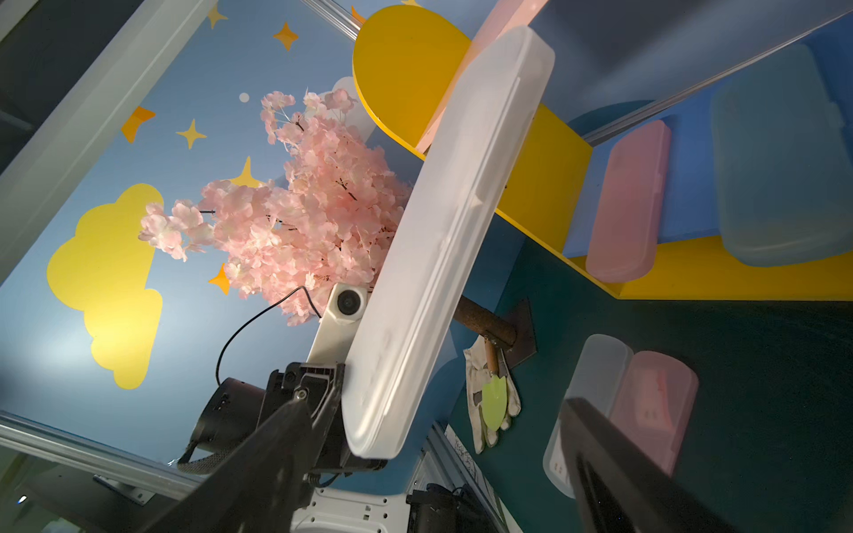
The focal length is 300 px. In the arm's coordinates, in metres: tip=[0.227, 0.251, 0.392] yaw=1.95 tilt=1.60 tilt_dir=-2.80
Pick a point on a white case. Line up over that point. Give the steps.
White case: pixel (469, 163)
Where the gripper would land: below the image
Offset right in the image ~ 0.062 m
Offset up in the image ~ 0.082 m
Image right, in the arm's axes = (cos(yaw), sin(yaw)) = (cos(1.95), sin(1.95)) = (-0.370, 0.929)
Image up, in the arm's axes = (-sin(yaw), cos(yaw)) = (-0.929, -0.370)
Move = offset right * image right + offset up * image up = 0.062 * (-0.370, 0.929) + 0.082 * (-0.929, -0.370) = (-0.099, 0.027) m
New position = tip + move = (0.227, 0.251) + (-0.099, 0.027) = (0.128, 0.278) m
Length of the move = sqrt((-0.099)**2 + 0.027**2) = 0.103 m
Lined up to begin with (within 0.02 m)? 0.103 >= 0.02, so no
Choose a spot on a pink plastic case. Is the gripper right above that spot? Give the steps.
Pink plastic case: pixel (623, 245)
Where the gripper would land: below the image
Offset right in the image ~ 0.086 m
Offset up in the image ~ 0.255 m
Image right, in the arm's axes = (cos(yaw), sin(yaw)) = (cos(1.95), sin(1.95)) = (-0.370, 0.929)
Image up, in the arm's axes = (-sin(yaw), cos(yaw)) = (-0.929, -0.370)
Move = offset right * image right + offset up * image up = 0.086 * (-0.370, 0.929) + 0.255 * (-0.929, -0.370) = (-0.269, -0.014) m
New position = tip + move = (0.227, 0.251) + (-0.269, -0.014) = (-0.042, 0.237) m
Length of the move = sqrt((-0.269)**2 + (-0.014)**2) = 0.269 m
Lined up (within 0.02 m)? 0.269 >= 0.02, so no
